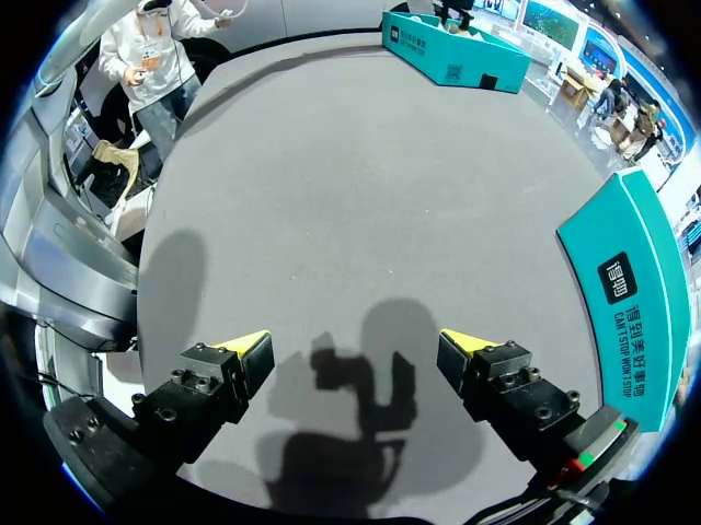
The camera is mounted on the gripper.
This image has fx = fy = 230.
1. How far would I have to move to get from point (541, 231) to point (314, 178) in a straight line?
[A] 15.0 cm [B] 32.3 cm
[B] 32.3 cm
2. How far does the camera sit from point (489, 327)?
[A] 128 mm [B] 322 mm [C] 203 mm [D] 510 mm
[C] 203 mm
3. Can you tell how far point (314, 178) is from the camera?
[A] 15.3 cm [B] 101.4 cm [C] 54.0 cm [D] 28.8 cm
[D] 28.8 cm
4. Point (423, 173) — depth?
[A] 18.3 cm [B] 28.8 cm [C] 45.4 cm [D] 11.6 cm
[B] 28.8 cm
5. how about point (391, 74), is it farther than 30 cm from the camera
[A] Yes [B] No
[A] Yes
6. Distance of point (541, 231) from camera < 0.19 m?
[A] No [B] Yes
[A] No
